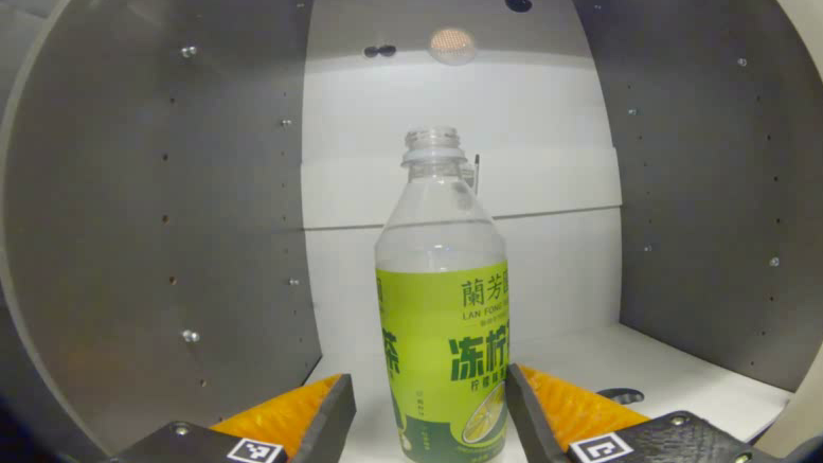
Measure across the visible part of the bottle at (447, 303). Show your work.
Physical span ≈ 5.2 cm
Endpoints: (379, 308), (507, 299)
Apparent span = √((507 - 379)² + (308 - 299)²) = 128 px
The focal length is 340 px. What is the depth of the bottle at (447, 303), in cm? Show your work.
Depth = focal length · physical span / apparent span = 340 · 5.2 / 128 = 13.8 cm
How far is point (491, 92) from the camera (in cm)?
34.6
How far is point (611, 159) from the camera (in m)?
0.342
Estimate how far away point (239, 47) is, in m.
0.187
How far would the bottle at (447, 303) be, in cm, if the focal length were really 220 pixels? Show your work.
Depth = focal length · physical span / apparent span = 220 · 5.2 / 128 = 8.9 cm
